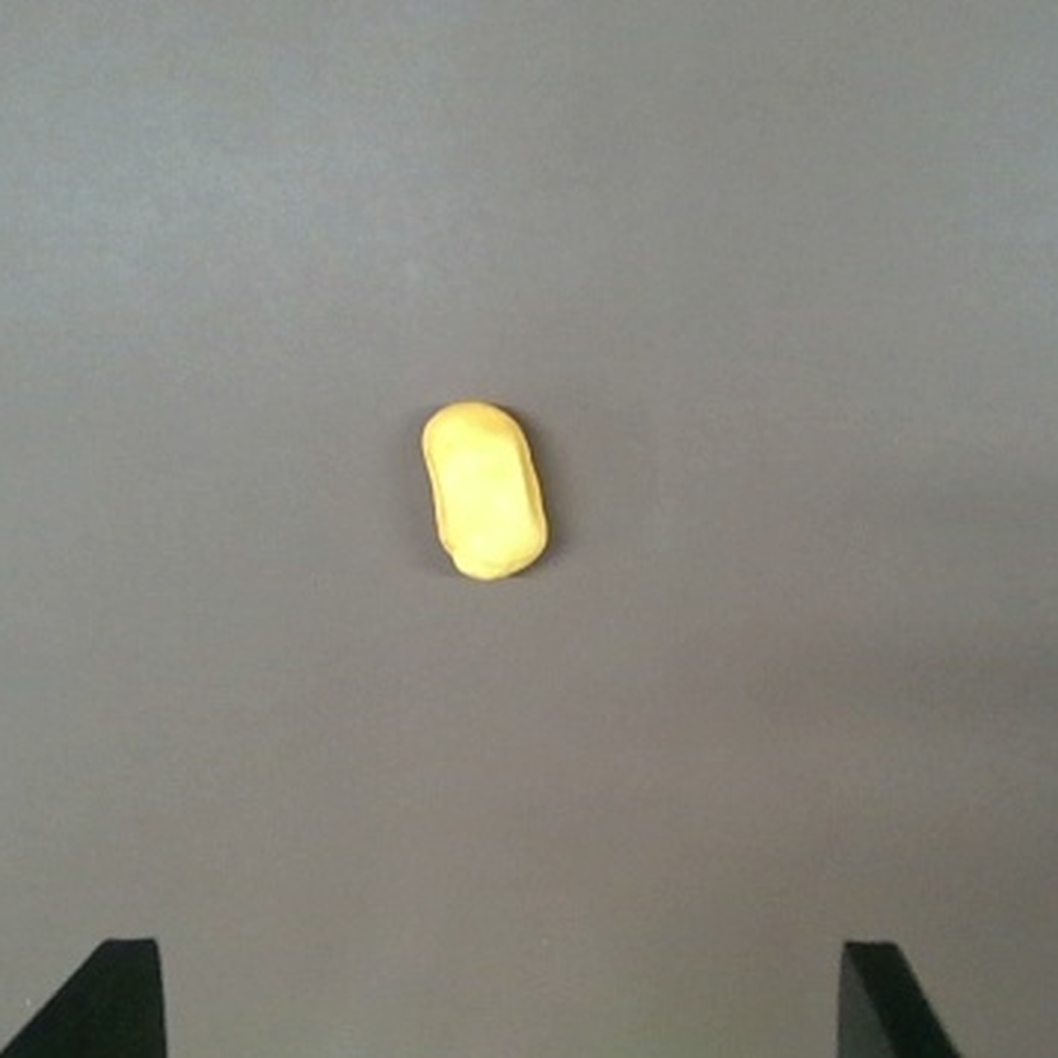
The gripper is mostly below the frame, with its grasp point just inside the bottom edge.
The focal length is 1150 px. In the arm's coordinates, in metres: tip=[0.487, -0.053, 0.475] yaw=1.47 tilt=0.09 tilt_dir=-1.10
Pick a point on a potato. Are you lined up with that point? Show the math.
Potato: at (484, 490)
Going straight down, the gripper lands at: (623, 579)
Offset right in the picture ≈ -0.067 m
Offset up in the picture ≈ 0.053 m
Picture right, in the arm's axes = (cos(yaw), sin(yaw)) = (cos(1.47), sin(1.47)) = (0.101, 0.995)
Picture up, in the arm's axes = (-sin(yaw), cos(yaw)) = (-0.995, 0.101)
Move = offset right × picture right + offset up × picture up = -0.067 × (0.101, 0.995) + 0.053 × (-0.995, 0.101) = (-0.060, -0.061) m
Target = tip + move = (0.487, -0.053) + (-0.060, -0.061) = (0.427, -0.114) m
Length of the move = √((-0.060)² + (-0.061)²) = 0.086 m
Lined up (within 0.02 m)? 0.086 ≥ 0.02, so no
